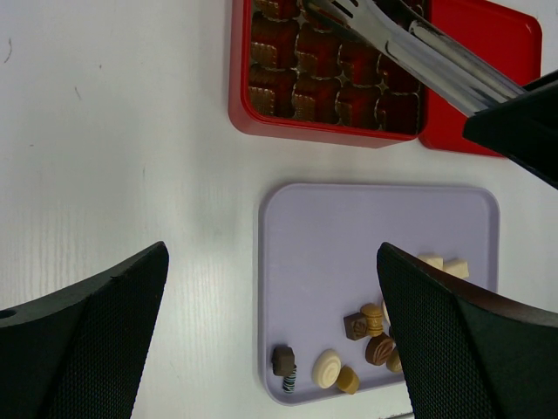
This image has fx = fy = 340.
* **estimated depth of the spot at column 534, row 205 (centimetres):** 46
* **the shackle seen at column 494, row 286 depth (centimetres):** no shackle in this image
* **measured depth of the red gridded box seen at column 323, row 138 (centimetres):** 33
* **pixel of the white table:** column 131, row 175
